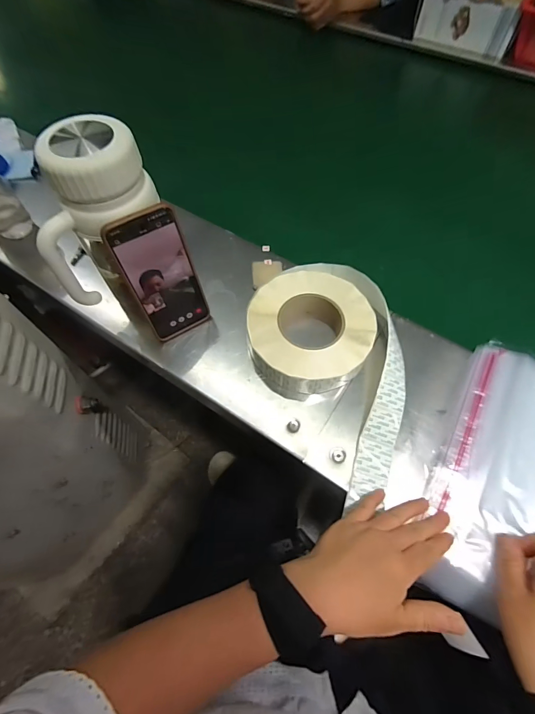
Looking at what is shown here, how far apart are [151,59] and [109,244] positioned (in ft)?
2.121

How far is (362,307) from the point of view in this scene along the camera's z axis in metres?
0.433

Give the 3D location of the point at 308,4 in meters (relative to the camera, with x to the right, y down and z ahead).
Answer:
(0.104, -0.897, 0.883)

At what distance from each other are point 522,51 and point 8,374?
1231 mm

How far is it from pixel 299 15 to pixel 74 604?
5.392 ft

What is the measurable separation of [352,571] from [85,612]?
97.9 centimetres

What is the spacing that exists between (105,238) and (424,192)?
75.1 cm

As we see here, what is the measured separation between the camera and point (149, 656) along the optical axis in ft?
0.819

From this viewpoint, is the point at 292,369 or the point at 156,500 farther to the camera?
the point at 156,500

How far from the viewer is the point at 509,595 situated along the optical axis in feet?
0.970

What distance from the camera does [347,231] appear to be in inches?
34.14

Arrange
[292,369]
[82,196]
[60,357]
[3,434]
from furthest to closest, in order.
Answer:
[60,357]
[3,434]
[292,369]
[82,196]

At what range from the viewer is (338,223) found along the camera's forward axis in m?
0.866

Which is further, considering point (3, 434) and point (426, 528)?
point (3, 434)

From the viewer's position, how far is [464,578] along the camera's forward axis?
0.334 m

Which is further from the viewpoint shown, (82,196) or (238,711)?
(82,196)

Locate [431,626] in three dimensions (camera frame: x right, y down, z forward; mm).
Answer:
(124, 204, 262)

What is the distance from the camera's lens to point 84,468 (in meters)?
0.712

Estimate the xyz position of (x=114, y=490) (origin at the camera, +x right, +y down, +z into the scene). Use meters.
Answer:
(-0.386, 0.336, 0.877)

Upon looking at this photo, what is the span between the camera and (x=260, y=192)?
33.23 inches

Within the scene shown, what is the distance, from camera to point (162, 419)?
3.807 feet

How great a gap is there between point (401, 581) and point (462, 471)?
14.5 centimetres

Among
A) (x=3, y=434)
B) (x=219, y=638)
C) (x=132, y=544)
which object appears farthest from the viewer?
(x=132, y=544)
